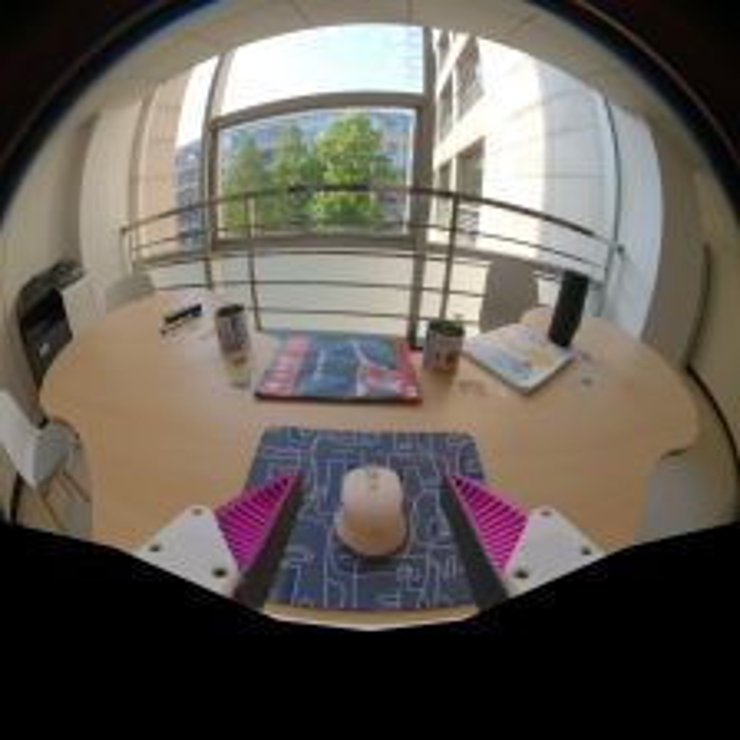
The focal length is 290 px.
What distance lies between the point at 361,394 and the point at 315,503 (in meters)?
0.208

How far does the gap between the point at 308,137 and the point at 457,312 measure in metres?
1.594

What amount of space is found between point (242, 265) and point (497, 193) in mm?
2008

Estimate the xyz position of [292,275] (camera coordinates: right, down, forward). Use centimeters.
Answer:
(-53.8, -64.3, 187.7)

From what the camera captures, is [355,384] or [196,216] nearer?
[355,384]

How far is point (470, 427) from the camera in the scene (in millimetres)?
422

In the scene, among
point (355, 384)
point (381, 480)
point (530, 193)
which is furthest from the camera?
point (530, 193)

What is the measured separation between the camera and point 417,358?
1.920 ft

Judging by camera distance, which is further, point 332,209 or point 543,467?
point 332,209

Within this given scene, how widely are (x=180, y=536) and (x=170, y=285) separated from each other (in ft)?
8.691

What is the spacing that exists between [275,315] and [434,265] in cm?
118.5

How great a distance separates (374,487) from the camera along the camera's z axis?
0.289 m

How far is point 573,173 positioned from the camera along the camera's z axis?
1.649 metres

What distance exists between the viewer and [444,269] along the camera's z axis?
1764 millimetres

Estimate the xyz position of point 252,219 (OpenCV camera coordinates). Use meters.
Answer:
(-0.804, -1.019, 1.666)

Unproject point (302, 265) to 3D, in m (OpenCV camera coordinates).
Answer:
(-0.461, -0.697, 1.837)

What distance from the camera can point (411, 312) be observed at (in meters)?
1.931

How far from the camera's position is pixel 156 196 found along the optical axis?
64.75 inches

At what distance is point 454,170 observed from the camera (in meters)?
1.544

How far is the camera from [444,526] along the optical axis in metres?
0.282

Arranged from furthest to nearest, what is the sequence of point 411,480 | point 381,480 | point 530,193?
1. point 530,193
2. point 411,480
3. point 381,480

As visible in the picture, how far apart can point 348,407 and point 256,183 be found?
6.233ft
